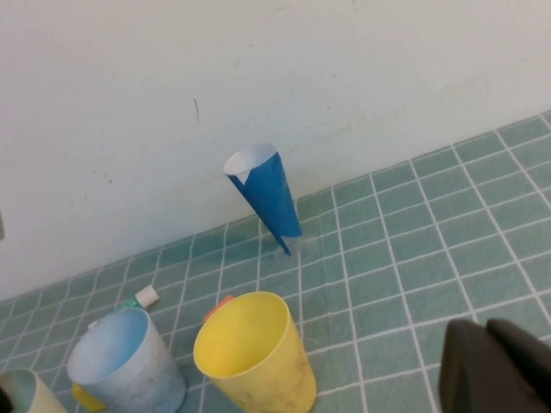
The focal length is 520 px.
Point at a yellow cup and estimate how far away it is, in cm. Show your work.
Pixel: (255, 353)
Opposite edges: (209, 378), (302, 343)
Span in the image = √((302 − 209)² + (378 − 343)²) = 99 px
True span ≈ 7.3 cm
Depth = focal length × true span ÷ span in the image = 520 × 7.3 ÷ 99 = 38.3 cm
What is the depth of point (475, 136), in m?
0.59
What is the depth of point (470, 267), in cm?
44.4
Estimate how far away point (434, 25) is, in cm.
52.5
